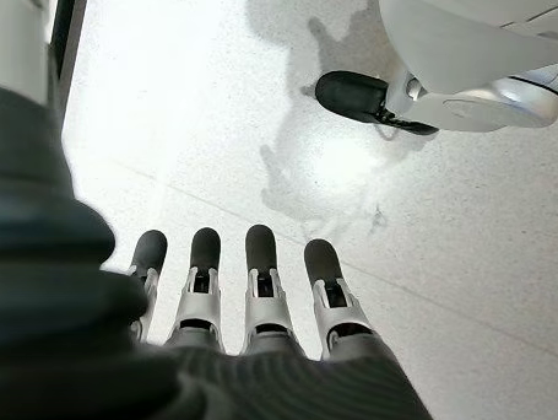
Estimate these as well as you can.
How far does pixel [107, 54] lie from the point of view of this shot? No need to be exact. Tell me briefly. 63 cm from the camera.
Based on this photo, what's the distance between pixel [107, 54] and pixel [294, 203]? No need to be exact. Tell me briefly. About 42 cm.
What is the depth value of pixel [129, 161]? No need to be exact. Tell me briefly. 67 cm or so.
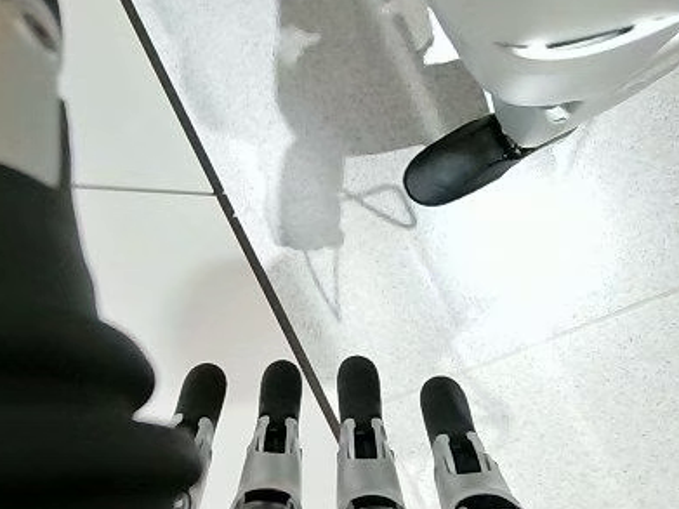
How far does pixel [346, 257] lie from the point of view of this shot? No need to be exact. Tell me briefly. 58 cm from the camera.
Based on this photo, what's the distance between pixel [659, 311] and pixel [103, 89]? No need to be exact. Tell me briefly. About 52 cm.
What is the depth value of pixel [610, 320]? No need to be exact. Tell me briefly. 54 cm or so.
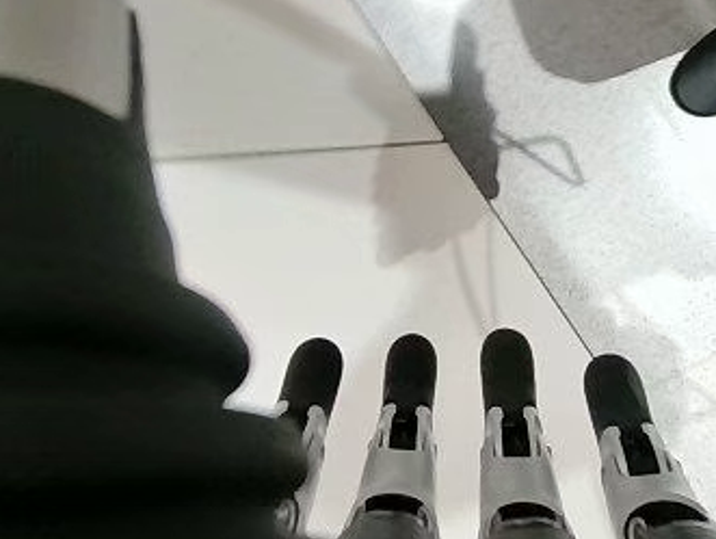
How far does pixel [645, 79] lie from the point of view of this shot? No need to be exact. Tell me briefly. 53 cm from the camera.
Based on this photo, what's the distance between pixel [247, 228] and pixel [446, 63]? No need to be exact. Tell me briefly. About 39 cm.
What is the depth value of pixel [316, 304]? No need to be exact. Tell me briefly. 27 cm or so.
